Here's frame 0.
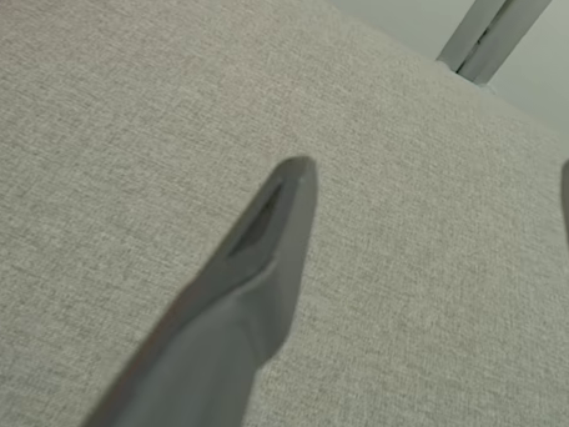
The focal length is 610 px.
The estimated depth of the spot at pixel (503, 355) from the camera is 26 cm.
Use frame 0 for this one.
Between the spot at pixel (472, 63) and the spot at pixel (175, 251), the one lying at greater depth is the spot at pixel (472, 63).
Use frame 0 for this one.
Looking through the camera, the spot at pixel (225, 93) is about 30 cm away.
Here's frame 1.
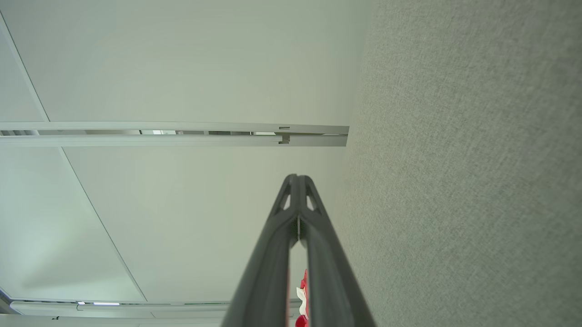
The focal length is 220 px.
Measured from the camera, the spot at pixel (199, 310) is 119 cm away.
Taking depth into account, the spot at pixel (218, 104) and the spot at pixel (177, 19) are 24 cm apart.
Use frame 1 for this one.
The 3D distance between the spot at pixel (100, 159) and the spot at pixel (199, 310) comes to 95 cm.
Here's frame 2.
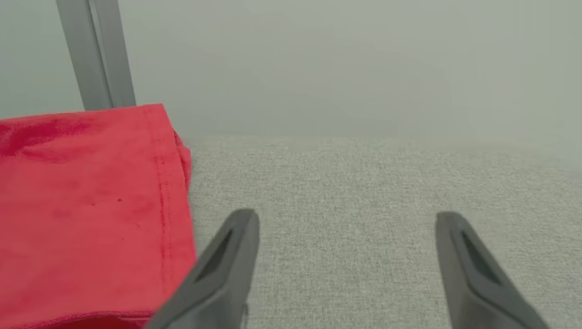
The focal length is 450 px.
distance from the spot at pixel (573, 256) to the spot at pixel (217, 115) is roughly 55 cm
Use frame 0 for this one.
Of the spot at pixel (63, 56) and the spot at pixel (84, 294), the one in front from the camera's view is the spot at pixel (84, 294).
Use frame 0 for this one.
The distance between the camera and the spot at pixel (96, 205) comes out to 24 cm.
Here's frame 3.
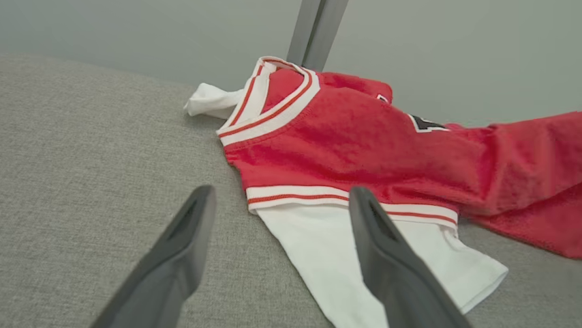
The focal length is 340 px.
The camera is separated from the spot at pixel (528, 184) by 26 cm.
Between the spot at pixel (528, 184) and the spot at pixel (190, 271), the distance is 27 cm.
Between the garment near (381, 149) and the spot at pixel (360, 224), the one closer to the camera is the spot at pixel (360, 224).
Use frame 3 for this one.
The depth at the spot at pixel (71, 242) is 17 cm.
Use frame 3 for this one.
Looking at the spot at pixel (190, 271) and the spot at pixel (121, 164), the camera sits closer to the spot at pixel (190, 271).
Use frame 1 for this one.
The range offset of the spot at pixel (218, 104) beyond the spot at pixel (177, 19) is 12 cm.
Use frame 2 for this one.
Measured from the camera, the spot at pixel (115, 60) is 67 cm away.
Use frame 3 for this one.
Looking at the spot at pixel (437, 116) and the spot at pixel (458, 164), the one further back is the spot at pixel (437, 116).
